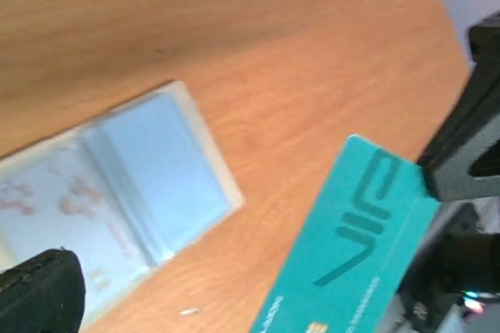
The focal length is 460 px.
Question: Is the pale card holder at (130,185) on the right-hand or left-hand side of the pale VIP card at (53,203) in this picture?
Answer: Right.

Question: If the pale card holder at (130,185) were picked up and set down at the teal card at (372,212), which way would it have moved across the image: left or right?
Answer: Right.

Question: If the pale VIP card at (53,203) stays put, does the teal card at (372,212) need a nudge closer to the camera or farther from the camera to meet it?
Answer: Farther.

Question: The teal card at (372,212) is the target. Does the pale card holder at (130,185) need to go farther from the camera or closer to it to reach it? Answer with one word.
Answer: Closer.

